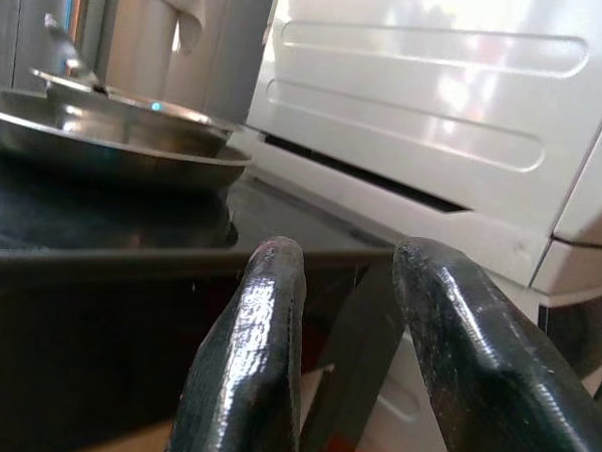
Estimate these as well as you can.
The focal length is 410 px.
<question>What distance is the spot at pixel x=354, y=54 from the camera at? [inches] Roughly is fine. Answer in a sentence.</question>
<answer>The range from the camera to the spot at pixel x=354, y=54 is 20 in.</answer>
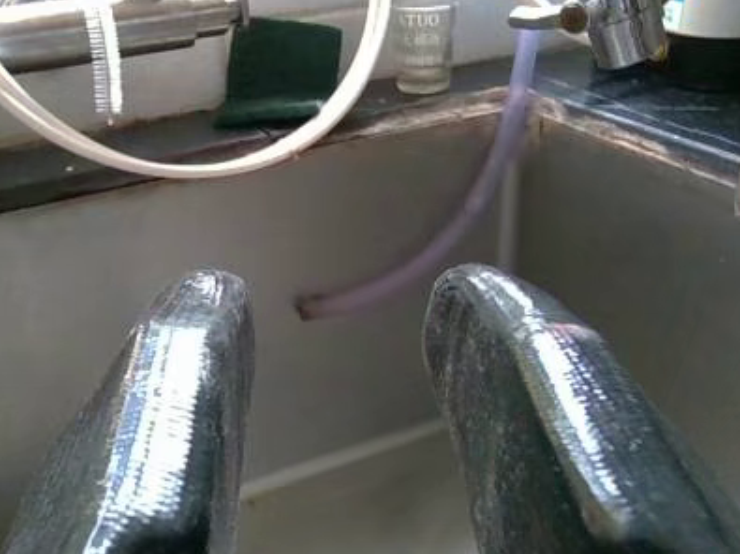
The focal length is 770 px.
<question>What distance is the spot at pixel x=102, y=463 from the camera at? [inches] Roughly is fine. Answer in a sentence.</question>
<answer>The range from the camera to the spot at pixel x=102, y=463 is 2 in.</answer>
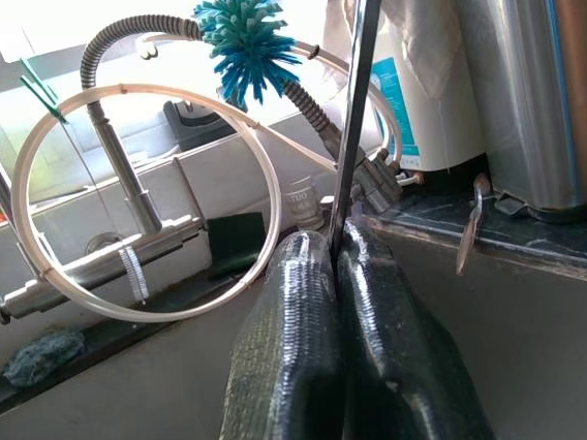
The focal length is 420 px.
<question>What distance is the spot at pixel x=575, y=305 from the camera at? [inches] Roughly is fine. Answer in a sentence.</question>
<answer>The range from the camera to the spot at pixel x=575, y=305 is 10 in.</answer>
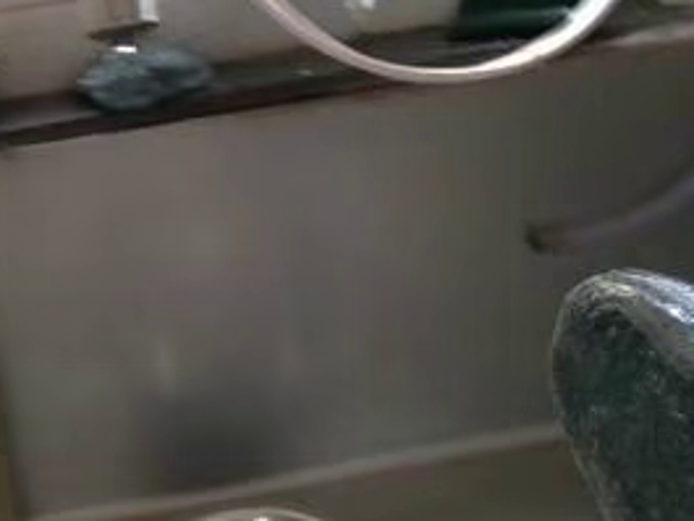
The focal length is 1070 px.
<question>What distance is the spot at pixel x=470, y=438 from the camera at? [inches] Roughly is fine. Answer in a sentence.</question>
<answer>The range from the camera to the spot at pixel x=470, y=438 is 24 in.</answer>
